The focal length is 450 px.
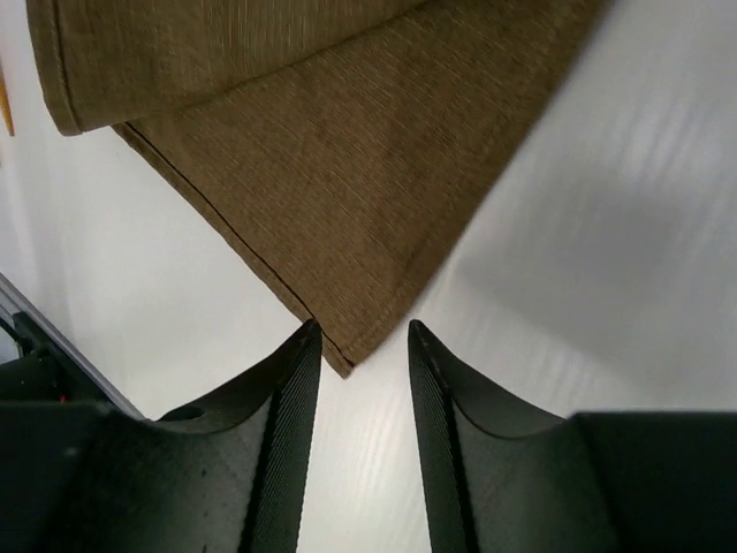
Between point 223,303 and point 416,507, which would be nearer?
point 416,507

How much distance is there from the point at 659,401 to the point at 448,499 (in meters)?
0.096

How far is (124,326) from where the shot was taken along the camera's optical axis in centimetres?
36.0

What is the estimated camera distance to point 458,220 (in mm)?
160

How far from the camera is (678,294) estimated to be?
126 mm

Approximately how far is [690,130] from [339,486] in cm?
22.2

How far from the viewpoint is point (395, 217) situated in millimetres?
174

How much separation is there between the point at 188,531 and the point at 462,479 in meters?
0.037

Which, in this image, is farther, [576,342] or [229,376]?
[229,376]

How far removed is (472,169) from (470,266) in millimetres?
34

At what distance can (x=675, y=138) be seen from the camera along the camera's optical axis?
0.386 feet

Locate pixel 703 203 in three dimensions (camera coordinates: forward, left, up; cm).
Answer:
(11.8, -8.8, 1.9)

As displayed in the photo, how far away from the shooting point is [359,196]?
0.181 metres

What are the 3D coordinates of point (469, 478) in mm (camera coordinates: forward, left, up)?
(62, -14, -28)

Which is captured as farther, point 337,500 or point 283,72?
point 337,500

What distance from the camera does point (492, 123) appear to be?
0.143 m

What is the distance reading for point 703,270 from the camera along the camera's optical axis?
12.1 centimetres

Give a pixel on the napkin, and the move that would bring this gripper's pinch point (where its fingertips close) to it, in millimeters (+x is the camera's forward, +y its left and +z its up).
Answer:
[346,173], offset (33, 7, 59)
